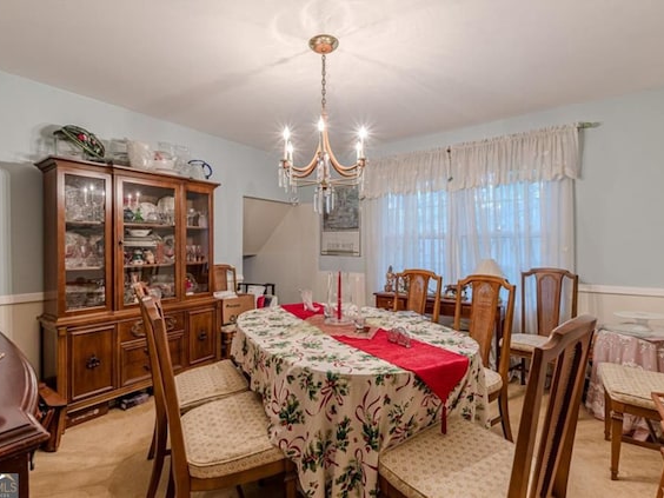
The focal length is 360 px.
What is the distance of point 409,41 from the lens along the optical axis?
206 centimetres

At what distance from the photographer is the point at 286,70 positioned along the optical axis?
2.37 metres

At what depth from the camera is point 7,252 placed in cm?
238

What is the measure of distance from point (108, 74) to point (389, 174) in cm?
269

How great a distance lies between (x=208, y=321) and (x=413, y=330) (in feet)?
6.54

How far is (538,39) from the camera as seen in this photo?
2.05 m

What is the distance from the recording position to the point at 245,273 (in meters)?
5.35

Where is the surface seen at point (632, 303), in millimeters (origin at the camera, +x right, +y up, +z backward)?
(2334, -421, -2890)

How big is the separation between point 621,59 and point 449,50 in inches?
44.6

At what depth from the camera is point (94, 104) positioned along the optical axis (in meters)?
2.80

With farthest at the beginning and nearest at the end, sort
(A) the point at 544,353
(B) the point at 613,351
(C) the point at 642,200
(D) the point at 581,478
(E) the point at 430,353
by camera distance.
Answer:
(C) the point at 642,200 → (B) the point at 613,351 → (D) the point at 581,478 → (E) the point at 430,353 → (A) the point at 544,353

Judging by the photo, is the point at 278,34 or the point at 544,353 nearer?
the point at 544,353

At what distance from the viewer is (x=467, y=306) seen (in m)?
3.14

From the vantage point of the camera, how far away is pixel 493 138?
134 inches

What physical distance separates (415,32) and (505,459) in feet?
6.65

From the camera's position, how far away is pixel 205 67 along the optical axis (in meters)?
2.32

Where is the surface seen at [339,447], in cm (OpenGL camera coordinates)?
(3, -72, -131)

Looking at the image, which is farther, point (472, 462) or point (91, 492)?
point (91, 492)

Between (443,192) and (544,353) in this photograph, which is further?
(443,192)

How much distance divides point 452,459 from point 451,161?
2927 millimetres

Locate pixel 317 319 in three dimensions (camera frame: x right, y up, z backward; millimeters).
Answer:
(-89, -414, -2121)

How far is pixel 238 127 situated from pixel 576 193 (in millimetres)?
3051

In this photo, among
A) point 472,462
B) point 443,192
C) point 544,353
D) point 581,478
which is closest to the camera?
point 544,353
